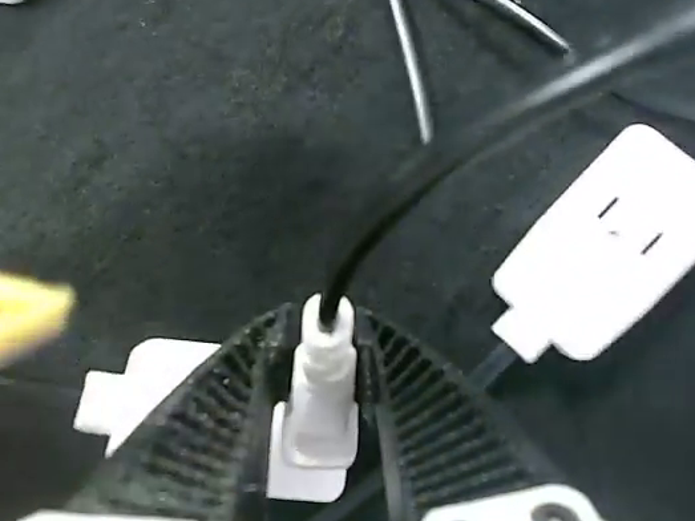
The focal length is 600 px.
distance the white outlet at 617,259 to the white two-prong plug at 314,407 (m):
0.078
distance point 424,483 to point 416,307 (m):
0.067
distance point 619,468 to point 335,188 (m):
0.097
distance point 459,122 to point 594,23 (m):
0.044
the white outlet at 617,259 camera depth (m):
0.138
